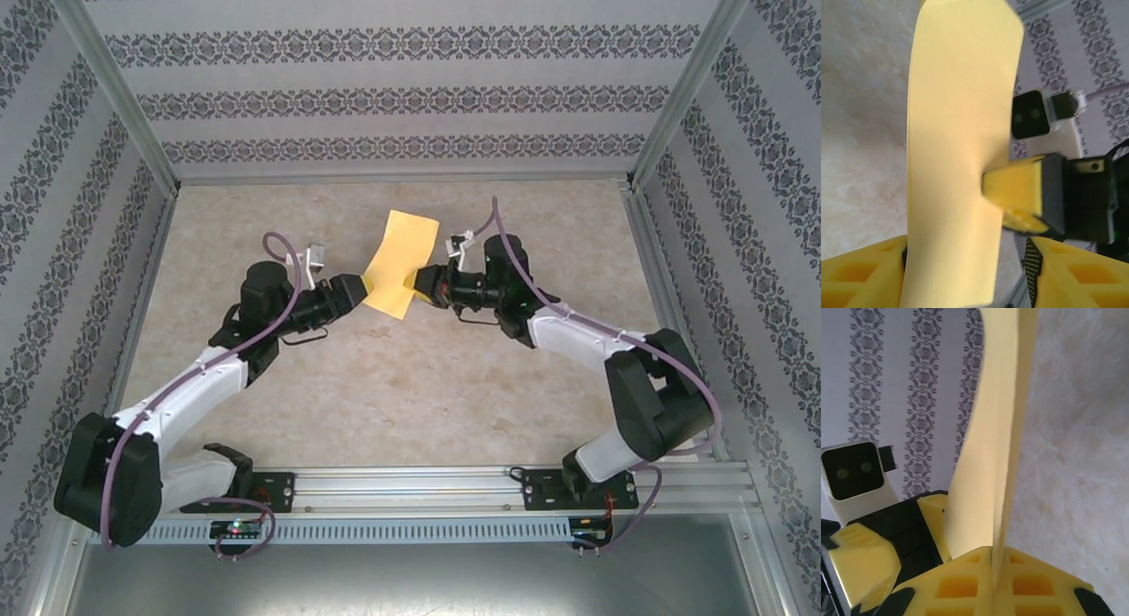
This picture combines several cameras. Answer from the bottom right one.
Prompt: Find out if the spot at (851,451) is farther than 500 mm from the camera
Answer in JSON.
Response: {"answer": false}

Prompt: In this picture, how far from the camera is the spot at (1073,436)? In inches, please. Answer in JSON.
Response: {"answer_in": 13.9}

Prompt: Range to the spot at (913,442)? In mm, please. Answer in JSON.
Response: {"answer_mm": 687}

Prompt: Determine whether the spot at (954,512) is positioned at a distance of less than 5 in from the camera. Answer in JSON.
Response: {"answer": false}

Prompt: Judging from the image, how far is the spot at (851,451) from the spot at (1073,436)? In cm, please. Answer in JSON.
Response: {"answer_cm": 28.2}

